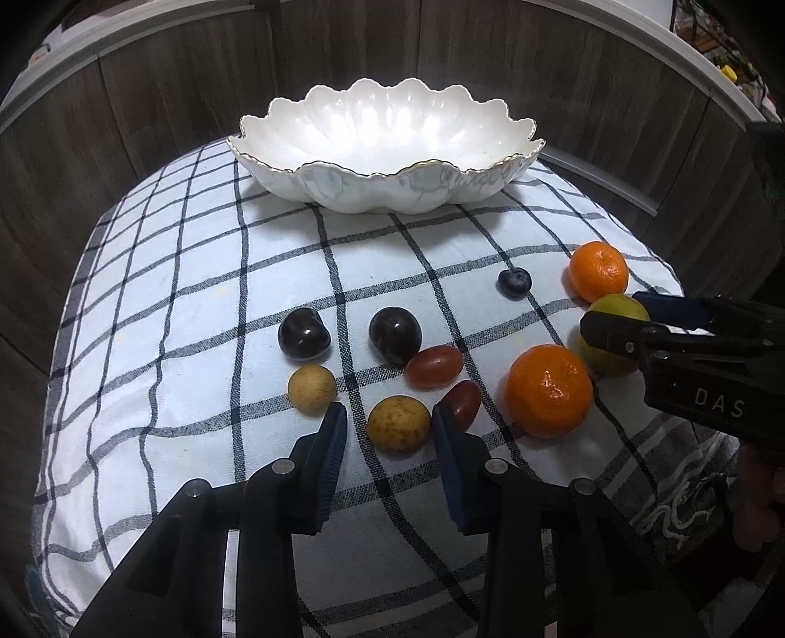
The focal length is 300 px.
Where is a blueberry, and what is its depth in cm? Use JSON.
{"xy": [516, 280], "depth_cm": 17.3}
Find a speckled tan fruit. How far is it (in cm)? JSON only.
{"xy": [399, 421], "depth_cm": 11.3}
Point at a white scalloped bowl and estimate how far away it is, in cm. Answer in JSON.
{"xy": [407, 147], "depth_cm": 29.3}
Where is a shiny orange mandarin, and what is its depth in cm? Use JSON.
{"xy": [549, 384], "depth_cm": 11.5}
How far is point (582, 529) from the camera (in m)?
0.044
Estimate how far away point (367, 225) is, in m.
0.219
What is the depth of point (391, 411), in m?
0.116
